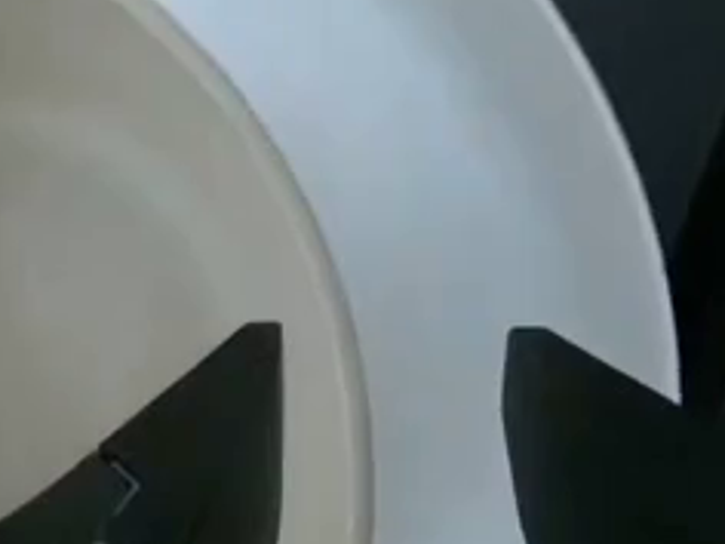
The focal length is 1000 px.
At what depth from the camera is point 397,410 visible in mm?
208

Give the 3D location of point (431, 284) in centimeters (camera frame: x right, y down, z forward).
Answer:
(1.4, 0.2, 20.5)

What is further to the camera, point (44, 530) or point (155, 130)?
point (155, 130)

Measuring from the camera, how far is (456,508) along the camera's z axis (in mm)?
203

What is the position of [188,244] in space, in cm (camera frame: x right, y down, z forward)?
(-3.5, -0.6, 19.6)

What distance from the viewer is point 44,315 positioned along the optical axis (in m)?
0.20

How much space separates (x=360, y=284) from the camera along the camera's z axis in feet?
0.69

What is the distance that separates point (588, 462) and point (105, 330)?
140 mm

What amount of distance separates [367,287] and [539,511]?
117mm

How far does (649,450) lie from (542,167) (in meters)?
0.12

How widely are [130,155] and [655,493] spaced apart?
0.463 feet

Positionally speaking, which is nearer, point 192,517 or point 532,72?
point 192,517

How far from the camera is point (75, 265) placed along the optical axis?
0.665 feet

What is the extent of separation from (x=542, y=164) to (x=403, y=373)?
51mm

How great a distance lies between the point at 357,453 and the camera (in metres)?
0.15

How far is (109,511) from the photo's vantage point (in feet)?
0.21

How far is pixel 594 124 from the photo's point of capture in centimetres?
18.6

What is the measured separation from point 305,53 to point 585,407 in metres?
0.14

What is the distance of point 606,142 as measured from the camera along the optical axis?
0.608 ft

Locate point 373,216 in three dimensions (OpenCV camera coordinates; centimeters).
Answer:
(0.2, -1.2, 20.8)

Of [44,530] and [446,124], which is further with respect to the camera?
[446,124]
